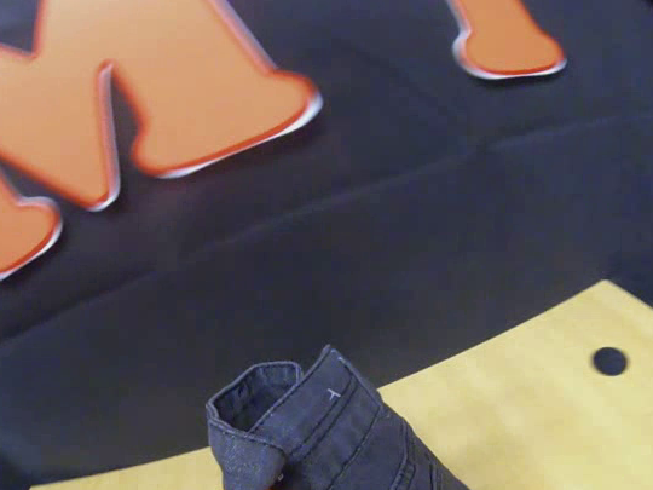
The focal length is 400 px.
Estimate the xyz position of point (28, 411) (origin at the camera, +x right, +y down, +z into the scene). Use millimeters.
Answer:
(-382, 230, 344)

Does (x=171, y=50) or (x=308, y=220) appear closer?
(x=171, y=50)

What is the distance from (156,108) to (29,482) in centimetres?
75.3

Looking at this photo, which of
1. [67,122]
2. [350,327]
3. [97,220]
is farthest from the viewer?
[350,327]

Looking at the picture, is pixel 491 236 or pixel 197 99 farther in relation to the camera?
pixel 491 236

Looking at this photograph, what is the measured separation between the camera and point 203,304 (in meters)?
0.351

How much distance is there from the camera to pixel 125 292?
319mm

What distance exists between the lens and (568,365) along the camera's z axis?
1.422ft

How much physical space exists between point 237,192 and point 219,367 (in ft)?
0.728

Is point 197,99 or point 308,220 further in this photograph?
point 308,220

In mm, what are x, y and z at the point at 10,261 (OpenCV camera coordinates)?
(-282, 0, 267)

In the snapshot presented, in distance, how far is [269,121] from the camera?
29.3 centimetres

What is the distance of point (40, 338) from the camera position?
0.307 meters

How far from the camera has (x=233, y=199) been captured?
314 mm

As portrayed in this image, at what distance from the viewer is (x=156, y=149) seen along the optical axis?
0.893 ft

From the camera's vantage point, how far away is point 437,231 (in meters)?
0.400

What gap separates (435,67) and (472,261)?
0.247 metres

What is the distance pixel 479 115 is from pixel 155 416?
0.544 m

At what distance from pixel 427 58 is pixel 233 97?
0.180 metres

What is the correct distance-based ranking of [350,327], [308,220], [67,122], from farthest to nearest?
[350,327] > [308,220] > [67,122]

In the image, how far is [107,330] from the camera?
1.081ft

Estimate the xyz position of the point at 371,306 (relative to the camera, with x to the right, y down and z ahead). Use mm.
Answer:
(51, 74, 419)

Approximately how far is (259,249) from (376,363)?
241 mm
